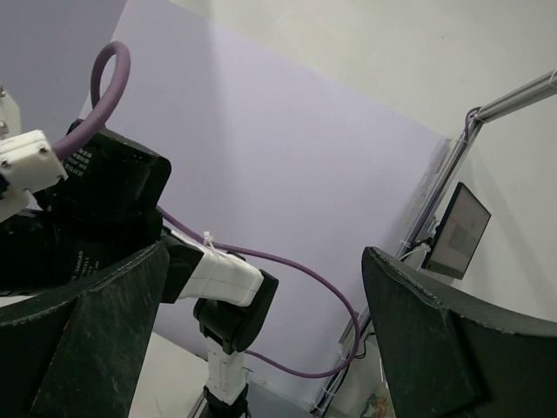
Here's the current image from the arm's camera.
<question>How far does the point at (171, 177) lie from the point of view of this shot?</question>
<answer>100.2 centimetres.</answer>
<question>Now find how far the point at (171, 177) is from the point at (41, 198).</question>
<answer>80.7 centimetres.</answer>
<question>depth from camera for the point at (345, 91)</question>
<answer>98.0 centimetres.</answer>
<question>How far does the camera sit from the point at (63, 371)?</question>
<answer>7.9 centimetres.</answer>
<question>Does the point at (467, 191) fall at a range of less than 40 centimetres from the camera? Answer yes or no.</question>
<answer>No.</answer>
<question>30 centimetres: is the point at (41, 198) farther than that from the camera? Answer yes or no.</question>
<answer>No.</answer>
